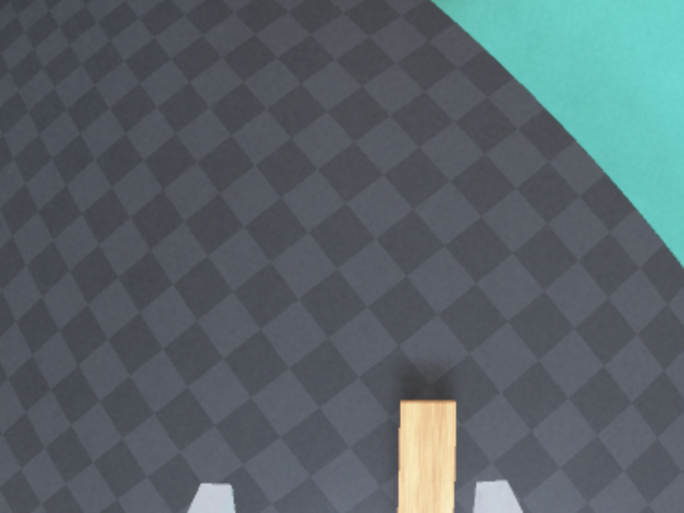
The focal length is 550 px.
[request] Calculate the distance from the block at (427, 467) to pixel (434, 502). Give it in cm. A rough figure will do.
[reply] 2 centimetres
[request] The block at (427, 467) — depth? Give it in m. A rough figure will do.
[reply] 0.30 metres
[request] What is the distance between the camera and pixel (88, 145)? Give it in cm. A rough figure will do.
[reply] 41 centimetres
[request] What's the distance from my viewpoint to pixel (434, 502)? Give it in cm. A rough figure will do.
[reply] 30 centimetres
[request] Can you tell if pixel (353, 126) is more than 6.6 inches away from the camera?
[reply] yep
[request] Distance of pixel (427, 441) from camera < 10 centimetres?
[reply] nope
